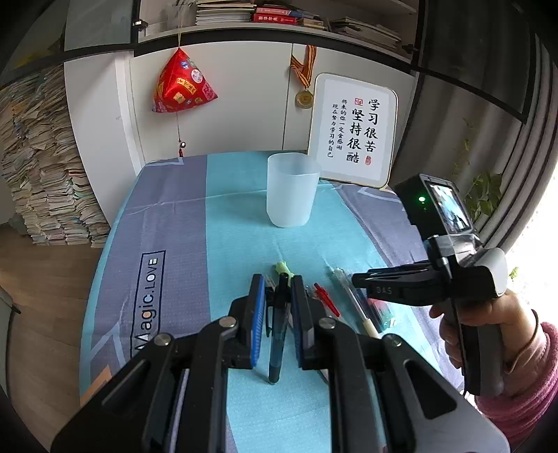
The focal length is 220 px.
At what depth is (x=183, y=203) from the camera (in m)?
0.347

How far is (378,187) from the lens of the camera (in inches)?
17.15

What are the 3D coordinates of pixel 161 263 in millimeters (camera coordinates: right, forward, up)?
(-161, 255, -49)

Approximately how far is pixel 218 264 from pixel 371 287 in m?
0.188

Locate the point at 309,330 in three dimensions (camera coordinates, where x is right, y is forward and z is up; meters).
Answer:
(0.011, 0.074, -0.039)

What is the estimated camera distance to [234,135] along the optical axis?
0.662 meters

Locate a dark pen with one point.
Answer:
(278,331)

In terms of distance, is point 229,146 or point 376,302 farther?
point 229,146

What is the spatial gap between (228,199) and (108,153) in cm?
55.2

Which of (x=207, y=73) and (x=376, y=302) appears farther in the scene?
(x=207, y=73)

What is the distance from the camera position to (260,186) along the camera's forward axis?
1.320 ft

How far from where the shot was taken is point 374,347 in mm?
65

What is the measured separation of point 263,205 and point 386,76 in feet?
2.318

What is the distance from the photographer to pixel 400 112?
27.21 inches

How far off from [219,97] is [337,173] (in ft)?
1.456

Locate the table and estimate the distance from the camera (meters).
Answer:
(181, 223), 0.312 meters

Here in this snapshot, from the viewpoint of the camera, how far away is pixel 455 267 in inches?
4.20

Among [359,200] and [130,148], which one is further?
[130,148]

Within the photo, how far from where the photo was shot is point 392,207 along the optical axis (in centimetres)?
39.4
